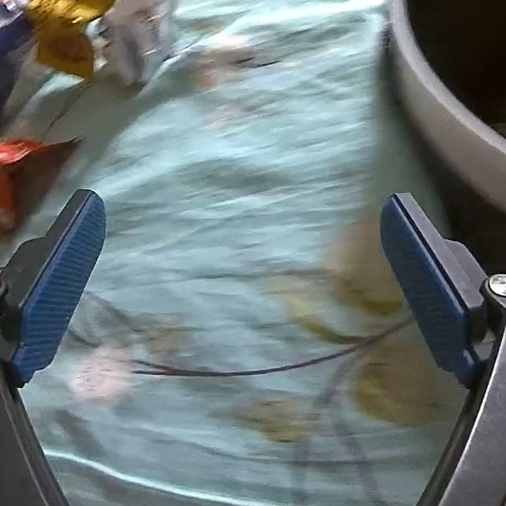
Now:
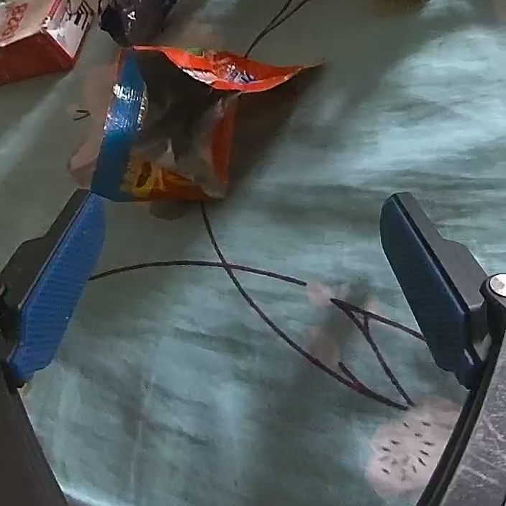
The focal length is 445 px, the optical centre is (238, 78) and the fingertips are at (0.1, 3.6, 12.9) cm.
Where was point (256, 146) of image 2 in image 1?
[39, 195]
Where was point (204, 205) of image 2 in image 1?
[9, 233]
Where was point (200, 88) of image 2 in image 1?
out of view
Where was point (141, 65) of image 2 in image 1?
out of view
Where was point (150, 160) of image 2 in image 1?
out of view
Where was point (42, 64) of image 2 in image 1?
out of view
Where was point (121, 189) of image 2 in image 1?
out of view
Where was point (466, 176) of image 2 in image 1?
[134, 202]
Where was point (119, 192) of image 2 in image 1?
out of view
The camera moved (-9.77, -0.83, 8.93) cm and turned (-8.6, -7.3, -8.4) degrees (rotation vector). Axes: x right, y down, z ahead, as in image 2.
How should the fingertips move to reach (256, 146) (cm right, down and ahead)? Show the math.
In image 1: (39, 195)
Lens distortion: too large to triangulate
Depth by eye ≈ 16.1 cm
Right of the camera = (x - centre x) · depth / focal length = (256 - 238) · 16.1 / 445 = 0.7 cm
Down from the camera = (y - centre y) · depth / focal length = (146 - 78) · 16.1 / 445 = 2.5 cm
From the fingertips = (right, down, depth) - fingertips = (0.7, 2.5, 16.1) - (0.1, 3.6, 12.9) = (0.6, -1.1, 3.2) cm
Would the fingertips close on that exact spot? no
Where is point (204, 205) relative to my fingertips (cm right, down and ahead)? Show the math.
In image 1: (9, 233)
Lens distortion: too large to triangulate
Depth by eye ≈ 15.3 cm
Right of the camera = (x - centre x) · depth / focal length = (204 - 238) · 15.3 / 445 = -1.2 cm
Down from the camera = (y - centre y) · depth / focal length = (205 - 78) · 15.3 / 445 = 4.4 cm
From the fingertips = (right, down, depth) - fingertips = (-1.2, 4.4, 15.3) - (0.1, 3.6, 12.9) = (-1.3, 0.8, 2.4) cm
Would the fingertips close on that exact spot? no
